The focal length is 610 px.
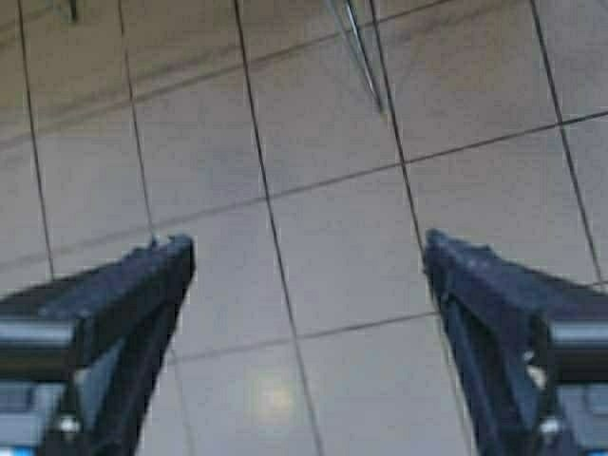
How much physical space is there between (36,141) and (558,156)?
113.6 cm

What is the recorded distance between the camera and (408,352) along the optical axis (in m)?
1.133

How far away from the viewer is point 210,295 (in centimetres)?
126.1

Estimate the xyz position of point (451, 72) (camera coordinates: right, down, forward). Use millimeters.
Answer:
(218, -260, 1138)

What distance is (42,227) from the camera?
1.399 meters

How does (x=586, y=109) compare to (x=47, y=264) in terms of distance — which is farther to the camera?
(x=47, y=264)

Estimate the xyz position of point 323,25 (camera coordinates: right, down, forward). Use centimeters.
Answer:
(-2.2, -37.3, 121.6)

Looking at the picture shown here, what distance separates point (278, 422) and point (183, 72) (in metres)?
0.752

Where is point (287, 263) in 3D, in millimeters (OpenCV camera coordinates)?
(-93, 101, 1213)

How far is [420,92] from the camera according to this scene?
1.152 m

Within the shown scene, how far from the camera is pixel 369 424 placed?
1.153 m

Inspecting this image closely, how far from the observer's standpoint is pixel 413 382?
1.129 m

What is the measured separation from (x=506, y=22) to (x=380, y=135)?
0.306 meters

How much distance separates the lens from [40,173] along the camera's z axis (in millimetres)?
1403

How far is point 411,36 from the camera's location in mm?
1163

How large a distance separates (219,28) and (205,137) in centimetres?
23.1

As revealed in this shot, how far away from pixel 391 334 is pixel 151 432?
580mm

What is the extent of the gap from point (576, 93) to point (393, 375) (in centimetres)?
60.5

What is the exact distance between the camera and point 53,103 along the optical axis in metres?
1.402
